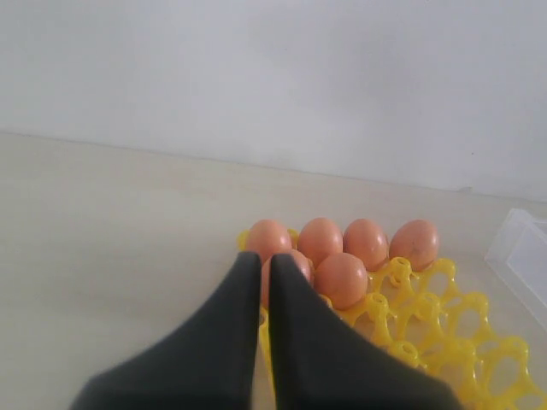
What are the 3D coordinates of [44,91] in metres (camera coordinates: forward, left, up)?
(0.573, 0.307, 0.127)

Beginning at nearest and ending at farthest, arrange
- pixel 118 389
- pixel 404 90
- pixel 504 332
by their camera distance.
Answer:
pixel 118 389 → pixel 504 332 → pixel 404 90

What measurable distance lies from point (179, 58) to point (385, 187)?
356 mm

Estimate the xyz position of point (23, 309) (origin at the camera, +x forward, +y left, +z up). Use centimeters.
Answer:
(33.8, 19.7, -9.8)

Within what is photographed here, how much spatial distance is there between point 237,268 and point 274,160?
543 mm

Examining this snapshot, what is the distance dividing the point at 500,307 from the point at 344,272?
0.21m

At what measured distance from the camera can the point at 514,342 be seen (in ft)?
1.15

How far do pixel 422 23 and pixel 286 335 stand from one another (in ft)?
1.82

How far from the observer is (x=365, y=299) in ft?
1.17

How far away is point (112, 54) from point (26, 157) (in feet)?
0.57

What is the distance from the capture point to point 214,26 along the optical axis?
21.02 inches

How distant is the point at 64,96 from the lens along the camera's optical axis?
22.74 inches

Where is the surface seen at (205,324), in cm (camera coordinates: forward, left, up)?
(7.6, 1.2, -2.5)

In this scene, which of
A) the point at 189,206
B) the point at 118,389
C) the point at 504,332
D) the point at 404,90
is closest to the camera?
the point at 118,389

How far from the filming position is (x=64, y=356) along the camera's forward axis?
307 mm

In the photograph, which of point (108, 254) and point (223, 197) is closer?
point (108, 254)

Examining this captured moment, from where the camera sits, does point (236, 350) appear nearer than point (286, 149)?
Yes

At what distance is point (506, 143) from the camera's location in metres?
0.64

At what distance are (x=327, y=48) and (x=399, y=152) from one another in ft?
0.65

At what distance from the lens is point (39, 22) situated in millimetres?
527

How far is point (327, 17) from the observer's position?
53.3cm

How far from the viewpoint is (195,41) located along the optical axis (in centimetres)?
54.3

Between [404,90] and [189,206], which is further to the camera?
[404,90]
